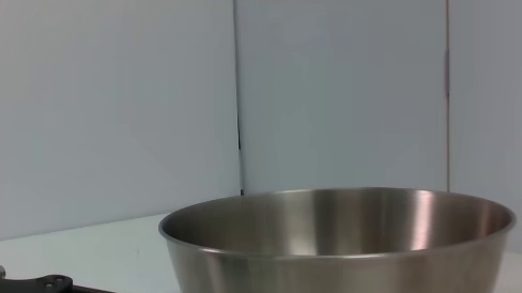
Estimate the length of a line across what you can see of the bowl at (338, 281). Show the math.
Real size ≈ 18.1 cm
Opposite edges: (182, 292), (495, 282)
Size in pixels = sqrt((495 - 182)^2 + (292 - 282)^2) = 313 px
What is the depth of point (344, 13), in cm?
77.7
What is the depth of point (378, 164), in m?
0.77
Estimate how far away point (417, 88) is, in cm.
70.3
